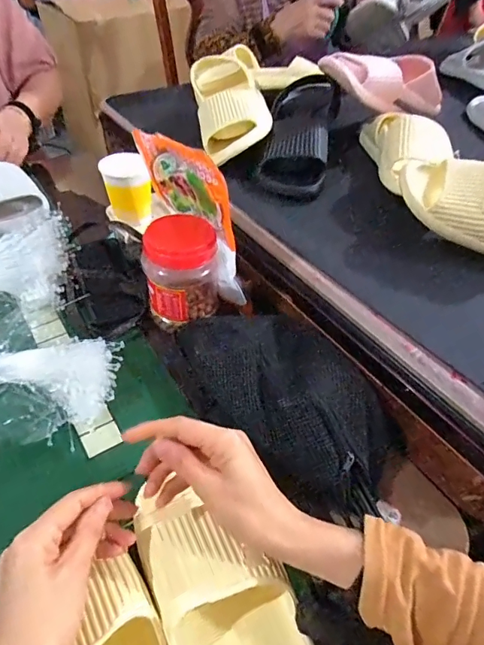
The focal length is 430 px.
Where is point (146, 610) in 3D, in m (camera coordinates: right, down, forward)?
(-0.069, 0.206, 0.305)

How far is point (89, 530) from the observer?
310mm

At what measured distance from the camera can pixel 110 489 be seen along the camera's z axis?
33.4 cm

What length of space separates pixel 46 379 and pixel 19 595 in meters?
0.25

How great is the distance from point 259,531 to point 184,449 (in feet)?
0.26

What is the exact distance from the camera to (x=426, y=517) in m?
0.43

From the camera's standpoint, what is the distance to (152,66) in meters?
1.81

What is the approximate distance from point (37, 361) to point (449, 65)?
1.06m

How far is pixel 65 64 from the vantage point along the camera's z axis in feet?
6.02

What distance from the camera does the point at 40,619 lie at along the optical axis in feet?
0.85

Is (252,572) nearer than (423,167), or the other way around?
(252,572)

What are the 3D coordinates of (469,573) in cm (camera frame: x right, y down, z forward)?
(15.3, 16.9, 28.6)

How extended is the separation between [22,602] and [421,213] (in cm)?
51.6

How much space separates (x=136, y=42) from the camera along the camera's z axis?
69.43 inches

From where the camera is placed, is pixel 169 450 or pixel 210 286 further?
pixel 210 286

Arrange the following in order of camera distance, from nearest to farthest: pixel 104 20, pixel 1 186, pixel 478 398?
pixel 478 398 < pixel 1 186 < pixel 104 20

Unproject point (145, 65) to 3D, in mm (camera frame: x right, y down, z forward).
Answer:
(-410, -1092, 1808)

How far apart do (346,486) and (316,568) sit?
0.12 m

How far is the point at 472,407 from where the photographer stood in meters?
0.38

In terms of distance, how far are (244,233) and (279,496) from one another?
35.9 centimetres

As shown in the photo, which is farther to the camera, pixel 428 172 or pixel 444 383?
pixel 428 172

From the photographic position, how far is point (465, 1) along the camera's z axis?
1232 millimetres

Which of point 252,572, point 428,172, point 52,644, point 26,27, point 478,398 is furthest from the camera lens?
point 26,27
